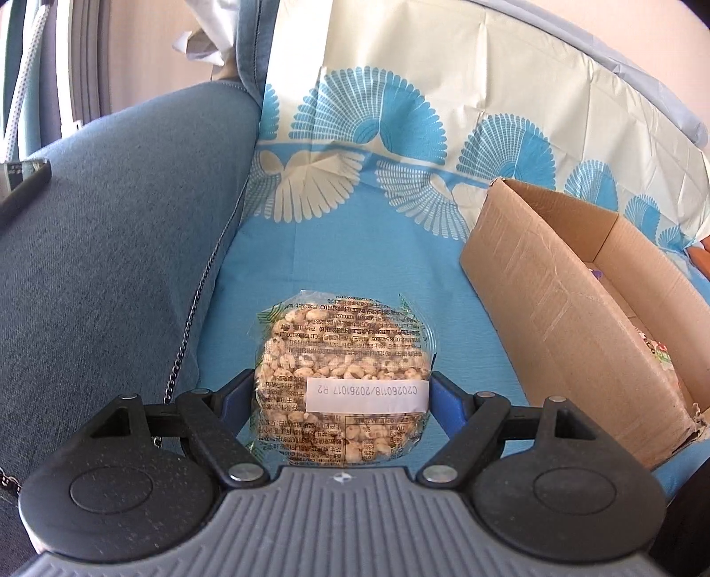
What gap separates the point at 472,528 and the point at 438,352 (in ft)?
0.854

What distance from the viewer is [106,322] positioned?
0.399ft

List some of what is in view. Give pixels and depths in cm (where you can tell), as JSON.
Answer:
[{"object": "grey-blue armrest", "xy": [110, 249], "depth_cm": 13.4}, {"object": "blue patterned cloth", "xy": [355, 249], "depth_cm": 39.6}, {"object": "round puffed-grain cake", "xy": [341, 382], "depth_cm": 11.3}, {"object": "open cardboard box", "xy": [564, 311], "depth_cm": 23.2}, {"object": "thin metal chain", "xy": [190, 320]}]

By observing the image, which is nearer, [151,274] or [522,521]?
[522,521]

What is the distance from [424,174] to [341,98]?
7.29 inches

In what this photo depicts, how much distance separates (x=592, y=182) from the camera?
0.598 meters

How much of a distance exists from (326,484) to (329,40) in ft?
1.918

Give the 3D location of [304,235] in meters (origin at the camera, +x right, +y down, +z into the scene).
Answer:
(-0.051, -0.076, 0.401)

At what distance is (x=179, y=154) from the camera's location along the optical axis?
225 millimetres

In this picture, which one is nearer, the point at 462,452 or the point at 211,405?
the point at 462,452

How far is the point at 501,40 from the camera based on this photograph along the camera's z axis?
457 mm

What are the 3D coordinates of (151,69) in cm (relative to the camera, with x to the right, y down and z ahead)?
(-48.3, -56.5, 56.6)

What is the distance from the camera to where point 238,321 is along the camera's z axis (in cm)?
29.3

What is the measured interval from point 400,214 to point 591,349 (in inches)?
13.22

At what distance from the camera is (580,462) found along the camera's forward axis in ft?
0.179

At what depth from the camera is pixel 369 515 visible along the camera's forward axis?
50 mm

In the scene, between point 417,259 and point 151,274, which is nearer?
point 151,274

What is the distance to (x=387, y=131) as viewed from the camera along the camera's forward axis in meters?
0.481
